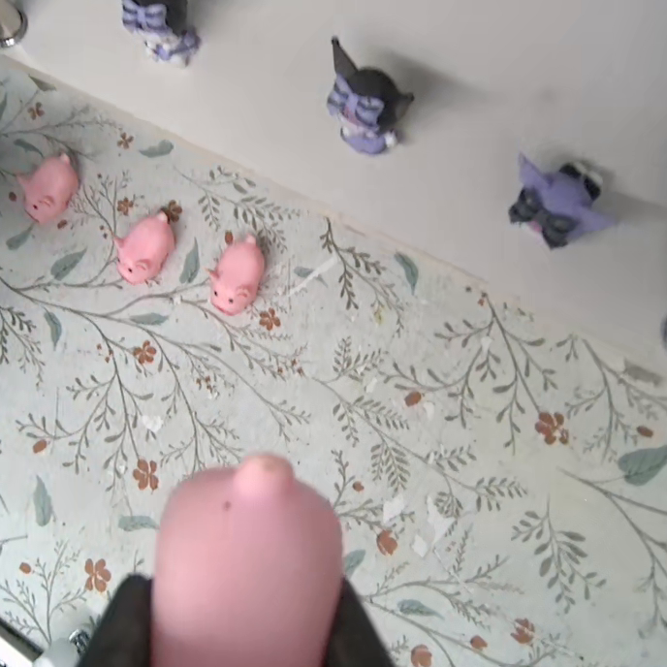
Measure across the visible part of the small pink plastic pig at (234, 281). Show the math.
Real size: about 4.8 cm
Edges: (217, 310), (258, 244)
Size in the image = sqrt((258 - 217)^2 + (310 - 244)^2) = 78 px
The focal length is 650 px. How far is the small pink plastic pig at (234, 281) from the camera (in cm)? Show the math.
Depth = focal length * real size / size in the image = 650 * 4.8 / 78 = 40.0 cm
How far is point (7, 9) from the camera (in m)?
0.448
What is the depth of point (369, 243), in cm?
43.8
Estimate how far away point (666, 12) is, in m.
0.373
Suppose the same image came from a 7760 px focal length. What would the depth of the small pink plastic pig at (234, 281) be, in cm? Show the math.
Depth = focal length * real size / size in the image = 7760 * 4.8 / 78 = 477.5 cm
